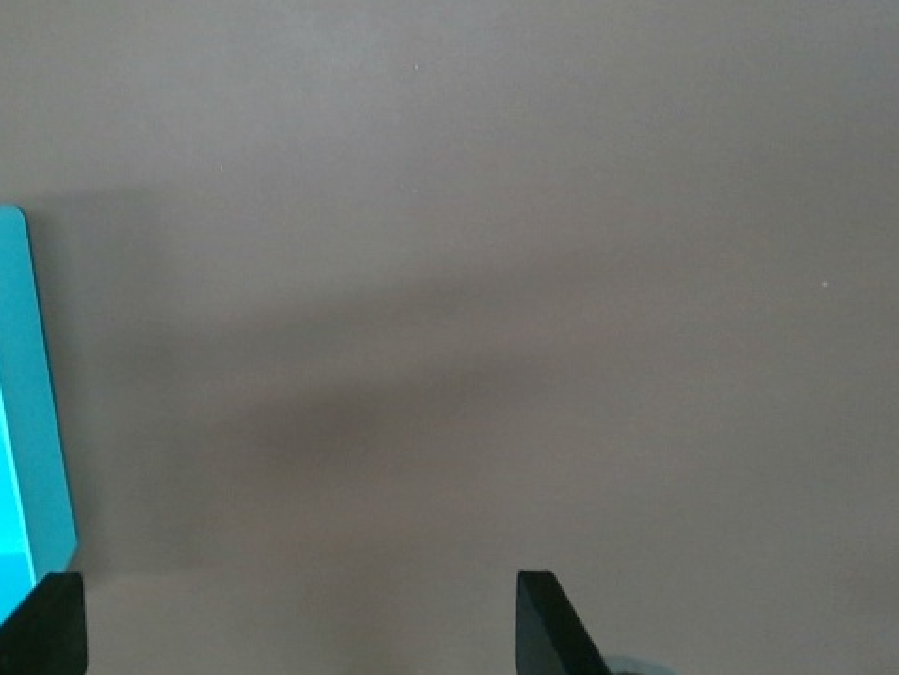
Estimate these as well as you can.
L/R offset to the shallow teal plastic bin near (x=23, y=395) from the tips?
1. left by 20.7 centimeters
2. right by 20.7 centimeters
1
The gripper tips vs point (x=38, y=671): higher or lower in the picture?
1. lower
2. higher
2
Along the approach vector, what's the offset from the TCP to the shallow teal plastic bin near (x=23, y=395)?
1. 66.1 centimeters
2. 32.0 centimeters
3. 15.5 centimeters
2
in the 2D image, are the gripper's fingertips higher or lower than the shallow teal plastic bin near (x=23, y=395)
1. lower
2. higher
1
